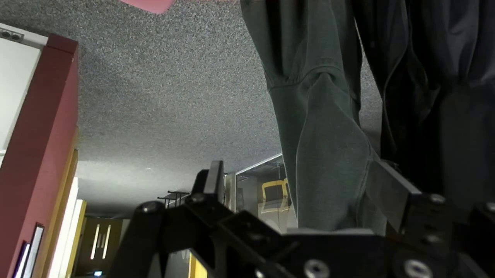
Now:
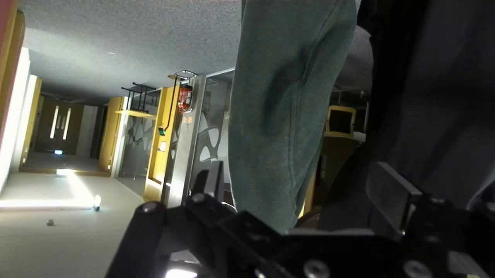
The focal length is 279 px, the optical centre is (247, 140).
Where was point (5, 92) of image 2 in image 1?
[57, 223]
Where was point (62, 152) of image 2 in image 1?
[101, 273]
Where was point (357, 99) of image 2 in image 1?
hidden
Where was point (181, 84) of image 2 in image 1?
hidden
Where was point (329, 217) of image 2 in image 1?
out of view
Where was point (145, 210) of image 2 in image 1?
on the gripper
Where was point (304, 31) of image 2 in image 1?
[346, 194]
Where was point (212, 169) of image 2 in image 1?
on the gripper
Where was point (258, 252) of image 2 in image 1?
on the gripper
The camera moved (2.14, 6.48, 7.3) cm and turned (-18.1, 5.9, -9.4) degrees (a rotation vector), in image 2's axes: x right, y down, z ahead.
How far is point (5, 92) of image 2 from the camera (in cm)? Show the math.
Same point in image 1: (57, 223)
Lens distortion: small
With the camera's turn undone = (57, 223) rotated by (18.1, -5.9, 9.4) degrees = (13, 100)
Disparity in x = 13 - 5 = 8 px, too small to triangulate
Estimated depth ~ 276.9 cm
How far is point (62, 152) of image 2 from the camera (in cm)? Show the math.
Same point in image 1: (101, 273)
Lens distortion: small
With the camera's turn undone = (101, 273) rotated by (18.1, -5.9, 9.4) degrees = (63, 155)
Disparity in y = 155 - 152 = 3 px, too small to triangulate
Estimated depth ~ 697.4 cm
